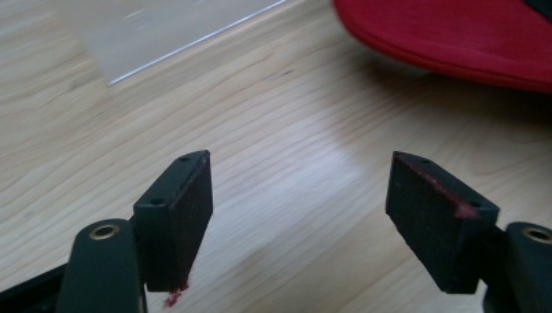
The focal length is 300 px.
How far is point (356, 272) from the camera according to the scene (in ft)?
0.390

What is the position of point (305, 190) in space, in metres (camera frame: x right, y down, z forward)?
(0.014, 0.016, 0.139)

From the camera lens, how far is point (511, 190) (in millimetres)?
133

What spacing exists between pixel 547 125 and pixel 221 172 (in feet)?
0.543

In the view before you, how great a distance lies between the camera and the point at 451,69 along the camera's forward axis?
132mm

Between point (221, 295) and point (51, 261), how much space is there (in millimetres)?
79

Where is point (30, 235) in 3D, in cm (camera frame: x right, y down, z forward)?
(-11.5, 3.7, 13.6)

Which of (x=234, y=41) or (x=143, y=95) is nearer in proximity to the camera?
(x=143, y=95)

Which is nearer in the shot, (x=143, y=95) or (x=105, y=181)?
(x=105, y=181)

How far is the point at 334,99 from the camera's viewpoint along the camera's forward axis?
0.550 ft

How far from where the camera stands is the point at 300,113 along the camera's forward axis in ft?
0.539

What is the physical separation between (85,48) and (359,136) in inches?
7.82

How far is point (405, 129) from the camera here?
6.05 inches

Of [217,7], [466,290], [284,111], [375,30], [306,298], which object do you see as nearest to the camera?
[466,290]

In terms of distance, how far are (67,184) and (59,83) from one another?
0.083 meters

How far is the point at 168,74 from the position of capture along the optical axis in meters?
0.188

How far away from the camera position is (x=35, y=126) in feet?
0.562

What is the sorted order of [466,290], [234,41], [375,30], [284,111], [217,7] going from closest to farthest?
[466,290] < [375,30] < [284,111] < [234,41] < [217,7]

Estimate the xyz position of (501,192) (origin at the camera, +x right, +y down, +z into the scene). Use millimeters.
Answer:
(101, 16, 132)

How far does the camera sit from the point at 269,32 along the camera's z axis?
20.4cm

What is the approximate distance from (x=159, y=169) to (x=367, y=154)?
0.105m

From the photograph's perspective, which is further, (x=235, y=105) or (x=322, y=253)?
(x=235, y=105)

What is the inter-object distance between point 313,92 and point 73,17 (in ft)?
0.674
